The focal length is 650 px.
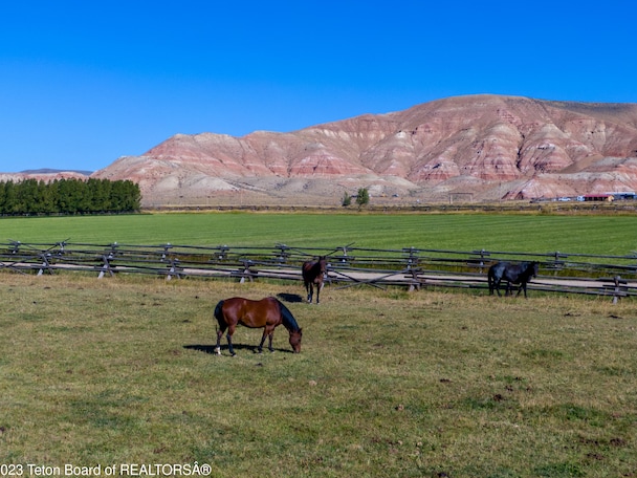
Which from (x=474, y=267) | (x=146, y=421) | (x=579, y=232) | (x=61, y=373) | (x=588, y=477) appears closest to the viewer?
(x=588, y=477)

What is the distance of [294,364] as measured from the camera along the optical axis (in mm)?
13162

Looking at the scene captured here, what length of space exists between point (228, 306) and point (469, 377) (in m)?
5.01

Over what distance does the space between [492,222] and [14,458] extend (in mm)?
73060

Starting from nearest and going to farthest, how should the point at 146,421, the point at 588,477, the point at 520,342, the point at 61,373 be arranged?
the point at 588,477, the point at 146,421, the point at 61,373, the point at 520,342

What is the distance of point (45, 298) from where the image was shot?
2249 centimetres

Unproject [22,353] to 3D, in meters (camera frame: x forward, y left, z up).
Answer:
(13.91, 6.38, -2.47)

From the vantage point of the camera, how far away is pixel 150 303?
70.5ft

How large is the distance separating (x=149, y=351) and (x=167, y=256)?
20.0 m

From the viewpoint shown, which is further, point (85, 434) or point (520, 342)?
point (520, 342)

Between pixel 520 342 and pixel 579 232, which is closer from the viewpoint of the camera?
pixel 520 342

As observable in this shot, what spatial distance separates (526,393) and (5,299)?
17922 mm

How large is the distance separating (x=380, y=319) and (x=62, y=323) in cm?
884

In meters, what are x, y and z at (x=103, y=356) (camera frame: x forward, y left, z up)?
(13.78, 4.59, -2.52)

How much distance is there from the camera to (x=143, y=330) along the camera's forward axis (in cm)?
1687

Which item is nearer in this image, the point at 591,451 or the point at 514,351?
the point at 591,451

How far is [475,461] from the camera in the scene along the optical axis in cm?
843

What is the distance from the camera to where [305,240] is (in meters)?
51.8

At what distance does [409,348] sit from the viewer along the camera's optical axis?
1478 cm

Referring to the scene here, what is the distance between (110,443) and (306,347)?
6.60m

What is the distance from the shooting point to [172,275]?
98.1ft

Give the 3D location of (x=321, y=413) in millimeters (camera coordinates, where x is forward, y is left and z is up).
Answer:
(10132, -41, -2735)

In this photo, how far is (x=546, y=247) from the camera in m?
43.5
